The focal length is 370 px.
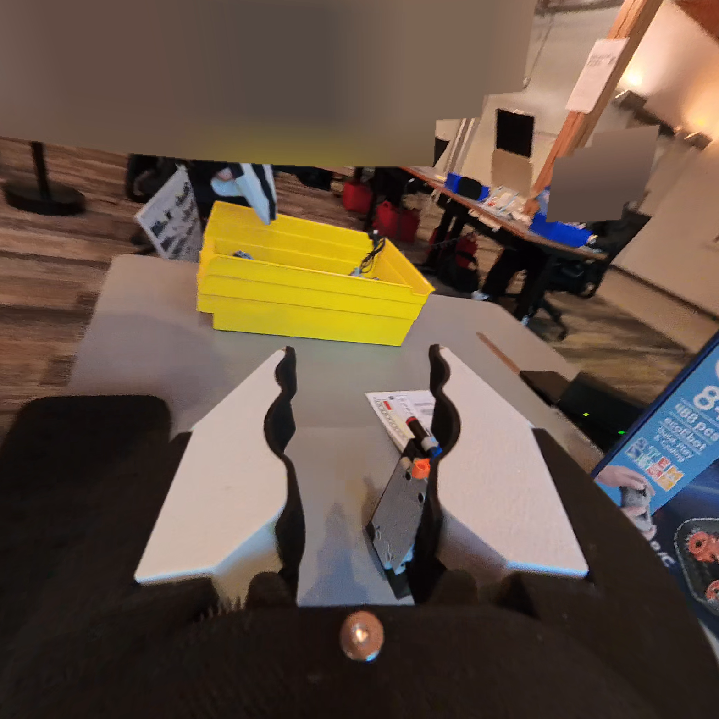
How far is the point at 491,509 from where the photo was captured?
0.070m

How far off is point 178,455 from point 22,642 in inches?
1.50

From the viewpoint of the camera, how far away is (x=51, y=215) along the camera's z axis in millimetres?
2241

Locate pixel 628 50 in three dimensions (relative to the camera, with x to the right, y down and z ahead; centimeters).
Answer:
(195.3, -221.1, 274.9)

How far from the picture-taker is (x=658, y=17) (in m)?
4.675

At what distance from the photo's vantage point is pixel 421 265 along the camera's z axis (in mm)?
3477

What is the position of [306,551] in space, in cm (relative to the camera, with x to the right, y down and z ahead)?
(-3.8, 14.1, 26.2)

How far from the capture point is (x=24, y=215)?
214.9cm

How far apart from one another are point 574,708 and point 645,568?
29mm

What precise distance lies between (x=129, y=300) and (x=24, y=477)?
0.943ft

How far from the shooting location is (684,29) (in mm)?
4862

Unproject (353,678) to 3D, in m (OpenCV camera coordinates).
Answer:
(-0.001, 0.040, 0.044)

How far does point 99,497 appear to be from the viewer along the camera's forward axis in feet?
0.776

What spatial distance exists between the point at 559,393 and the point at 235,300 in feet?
1.633

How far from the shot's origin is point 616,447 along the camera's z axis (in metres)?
0.373

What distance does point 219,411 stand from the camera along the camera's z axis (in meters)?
0.099

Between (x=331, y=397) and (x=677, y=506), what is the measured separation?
34.5 cm

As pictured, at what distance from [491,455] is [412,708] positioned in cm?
5.1
